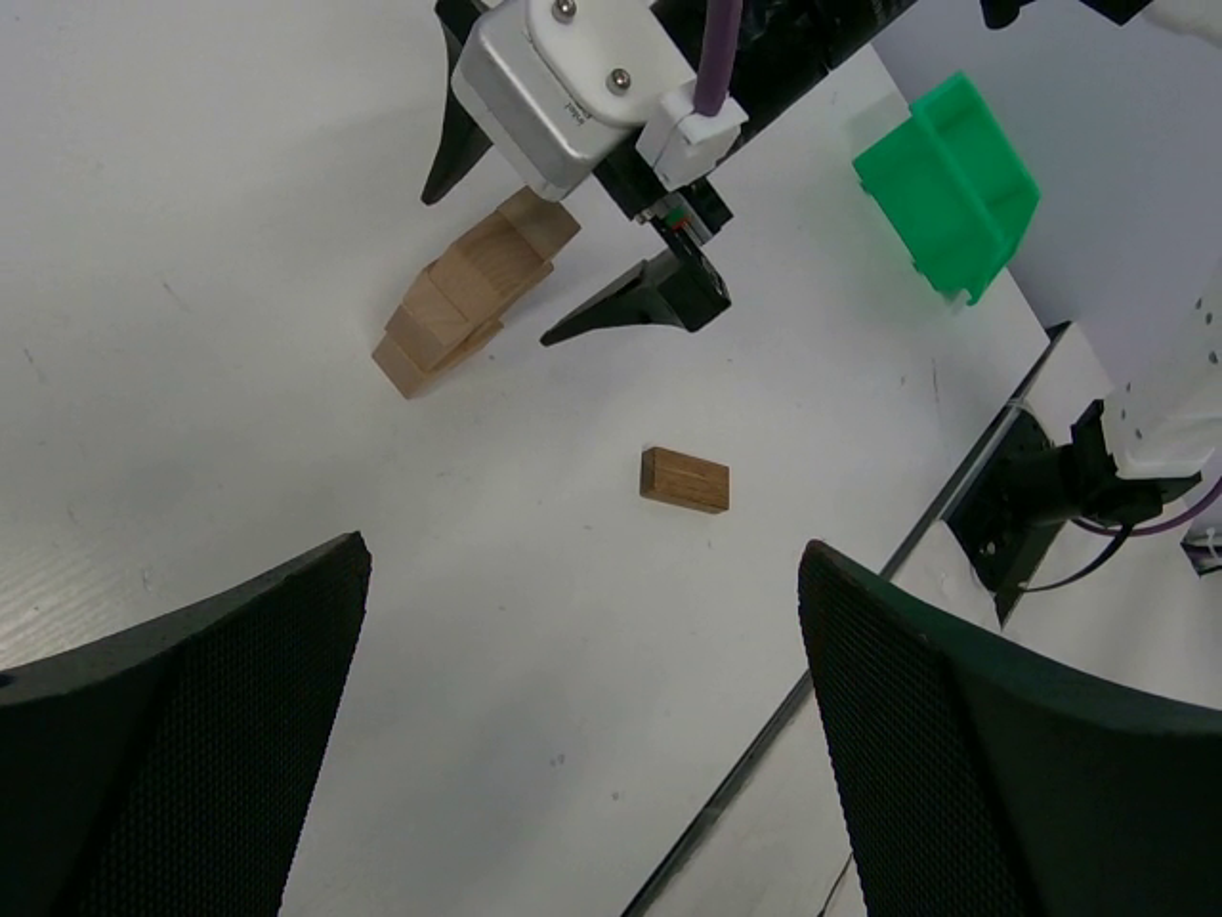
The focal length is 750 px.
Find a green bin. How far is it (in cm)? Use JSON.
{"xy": [948, 180], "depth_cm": 64.0}
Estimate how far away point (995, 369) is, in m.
0.724
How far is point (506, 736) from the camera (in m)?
0.379
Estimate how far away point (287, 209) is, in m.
0.389
